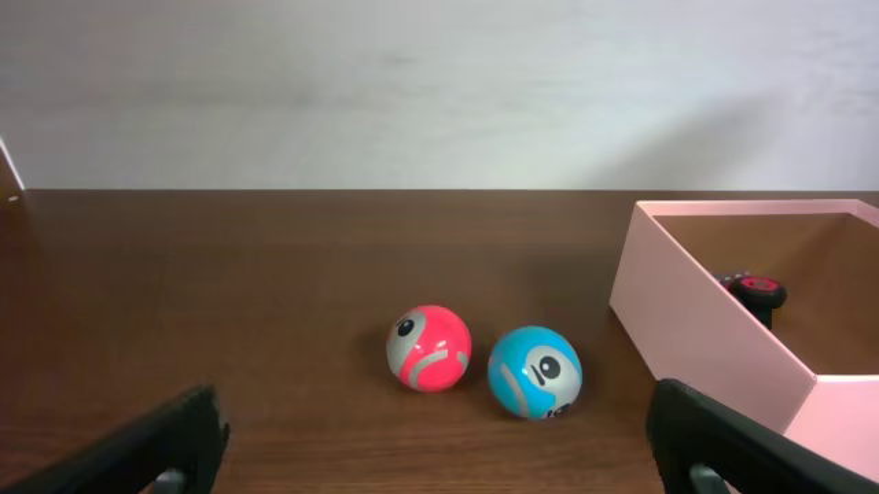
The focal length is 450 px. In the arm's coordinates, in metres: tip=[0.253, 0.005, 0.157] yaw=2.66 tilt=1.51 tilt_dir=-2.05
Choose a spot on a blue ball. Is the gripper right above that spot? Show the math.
Blue ball: at (536, 371)
Spot straight below the gripper: below the image
Error right in the image ≈ 0.059 m
Error up in the image ≈ 0.130 m
Image right, in the arm's axes = (cos(yaw), sin(yaw)) = (cos(2.66), sin(2.66)) = (-0.886, 0.463)
Image up, in the arm's axes = (-sin(yaw), cos(yaw)) = (-0.463, -0.886)
Move = error right × image right + error up × image up = 0.059 × (-0.886, 0.463) + 0.130 × (-0.463, -0.886) = (-0.112, -0.088) m
Target = tip + move = (0.253, 0.005) + (-0.112, -0.088) = (0.141, -0.083) m
Length of the move = √((-0.112)² + (-0.088)²) = 0.142 m
Lined up (within 0.02 m)? 0.142 ≥ 0.02, so no
